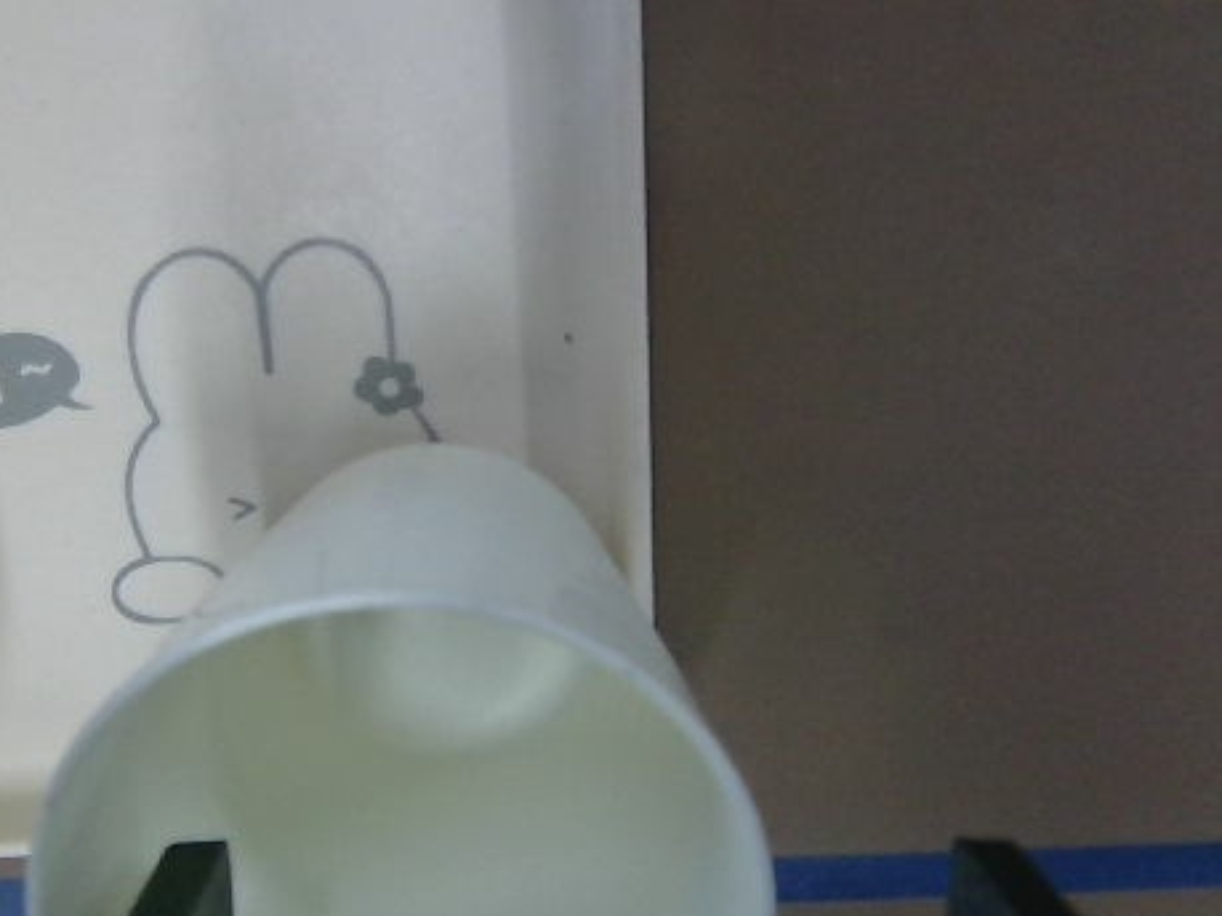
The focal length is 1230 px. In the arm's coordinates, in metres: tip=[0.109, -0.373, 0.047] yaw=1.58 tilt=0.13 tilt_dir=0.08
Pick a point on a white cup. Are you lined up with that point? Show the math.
White cup: pixel (437, 736)
Spot straight below the gripper: (597, 832)
Error right in the picture ≈ -0.024 m
Error up in the picture ≈ -0.011 m (measured parallel to the ground, though from here the point appears above the landing spot)
Picture right, in the arm's axes = (cos(yaw), sin(yaw)) = (cos(1.58), sin(1.58)) = (-0.009, 1.000)
Picture up, in the arm's axes = (-sin(yaw), cos(yaw)) = (-1.000, -0.009)
Move = error right * picture right + error up * picture up = -0.024 * (-0.009, 1.000) + (-0.011) * (-1.000, -0.009) = (0.011, -0.024) m
Goal = tip + move = (0.109, -0.373) + (0.011, -0.024) = (0.120, -0.397) m
Distance to move = sqrt(0.011^2 + (-0.024)^2) = 0.026 m
Lined up (within 0.02 m)? 0.026 >= 0.02, so no
